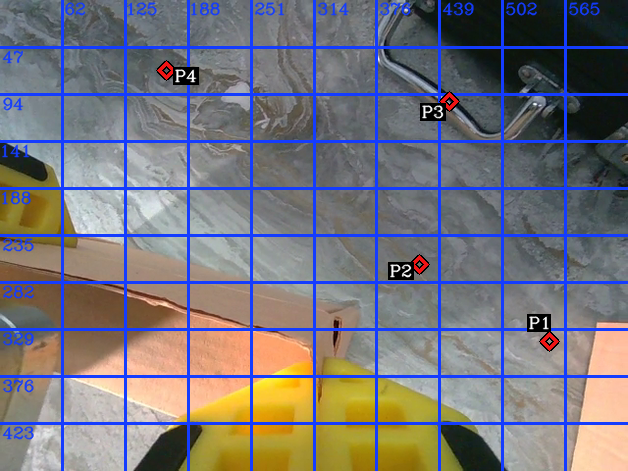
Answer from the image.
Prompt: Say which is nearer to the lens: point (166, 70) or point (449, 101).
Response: Point (449, 101).

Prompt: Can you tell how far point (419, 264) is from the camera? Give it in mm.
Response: 213 millimetres.

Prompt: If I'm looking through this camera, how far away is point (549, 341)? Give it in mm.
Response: 196 millimetres.

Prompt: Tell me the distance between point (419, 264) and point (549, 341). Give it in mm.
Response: 76 millimetres.

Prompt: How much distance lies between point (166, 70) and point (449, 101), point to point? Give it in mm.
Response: 188 millimetres.

